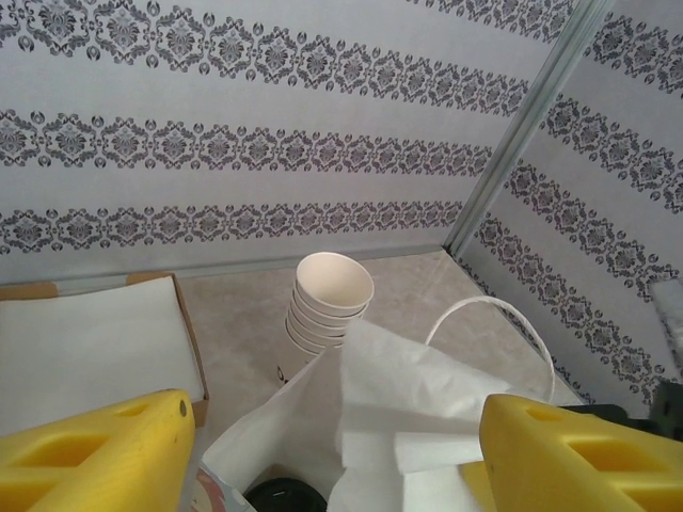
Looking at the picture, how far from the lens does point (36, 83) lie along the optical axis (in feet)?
1.472

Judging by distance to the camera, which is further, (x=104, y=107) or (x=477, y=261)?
(x=477, y=261)

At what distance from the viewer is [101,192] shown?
559 millimetres

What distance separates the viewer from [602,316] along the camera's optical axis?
72.9 centimetres

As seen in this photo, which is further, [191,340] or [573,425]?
[191,340]

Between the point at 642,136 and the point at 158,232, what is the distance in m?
0.768

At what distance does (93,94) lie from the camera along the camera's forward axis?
0.479 meters

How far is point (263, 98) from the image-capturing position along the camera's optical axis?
1.879 feet

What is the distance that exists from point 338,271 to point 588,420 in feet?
1.396

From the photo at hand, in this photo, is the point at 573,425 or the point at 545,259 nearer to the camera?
the point at 573,425

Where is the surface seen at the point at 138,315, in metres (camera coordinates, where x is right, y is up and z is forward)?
(-0.250, -0.071, 0.533)

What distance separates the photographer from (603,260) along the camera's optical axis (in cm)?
71.9

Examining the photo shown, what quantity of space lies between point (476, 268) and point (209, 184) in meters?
0.628

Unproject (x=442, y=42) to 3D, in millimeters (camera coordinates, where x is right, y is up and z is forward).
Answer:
(164, 330, 632)

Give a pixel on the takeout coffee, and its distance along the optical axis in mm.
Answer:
(280, 497), 339 mm

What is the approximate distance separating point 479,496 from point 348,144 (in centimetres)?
58.8

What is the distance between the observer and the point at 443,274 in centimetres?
87.2

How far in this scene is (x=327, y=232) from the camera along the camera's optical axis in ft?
2.633
